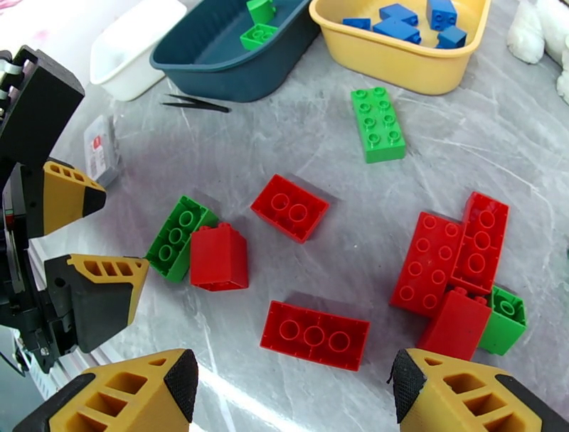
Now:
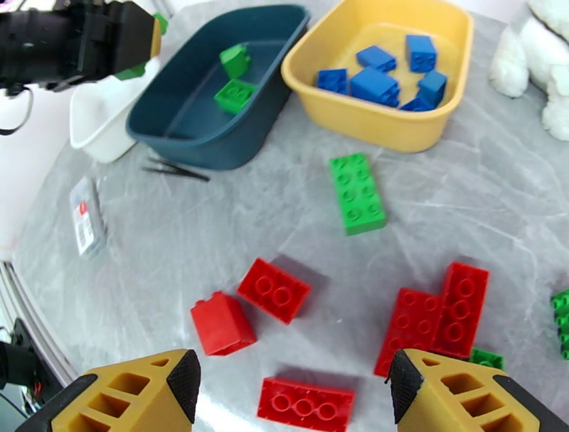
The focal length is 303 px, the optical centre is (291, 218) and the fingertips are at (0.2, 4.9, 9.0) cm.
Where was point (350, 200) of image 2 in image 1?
[371, 126]
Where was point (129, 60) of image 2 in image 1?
out of view
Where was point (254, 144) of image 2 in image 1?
[278, 77]
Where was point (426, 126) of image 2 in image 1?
[446, 65]
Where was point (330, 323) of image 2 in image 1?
[346, 248]
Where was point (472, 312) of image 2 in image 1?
[493, 246]
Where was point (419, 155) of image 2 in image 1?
[439, 99]
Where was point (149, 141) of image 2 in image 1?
[172, 69]
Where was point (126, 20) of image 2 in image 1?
out of view
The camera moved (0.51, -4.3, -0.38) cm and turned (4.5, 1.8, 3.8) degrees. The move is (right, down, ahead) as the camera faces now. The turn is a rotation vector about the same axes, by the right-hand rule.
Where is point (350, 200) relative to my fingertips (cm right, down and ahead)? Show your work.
Same point in image 1: (371, 126)
Lens distortion: too large to triangulate
Depth ≈ 22.7 cm
Right of the camera = (x - centre x) × depth / focal length = (350 - 291) × 22.7 / 303 = 4.4 cm
Down from the camera = (y - centre y) × depth / focal length = (200 - 218) × 22.7 / 303 = -1.3 cm
From the fingertips = (right, down, depth) - fingertips = (4.4, -1.3, 22.7) - (0.2, 4.9, 9.0) = (4.2, -6.2, 13.7) cm
Would closing now pinch that exact spot? no
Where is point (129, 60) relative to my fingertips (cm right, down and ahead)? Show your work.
Same point in image 1: out of view, so can't triangulate
Depth ≈ 16.8 cm
Right of the camera ≈ -11.7 cm
Down from the camera ≈ -11.4 cm
From the fingertips = (right, down, depth) - fingertips = (-11.7, -11.4, 16.8) - (0.2, 4.9, 9.0) = (-11.9, -16.3, 7.8) cm
Would closing now pinch that exact spot? no
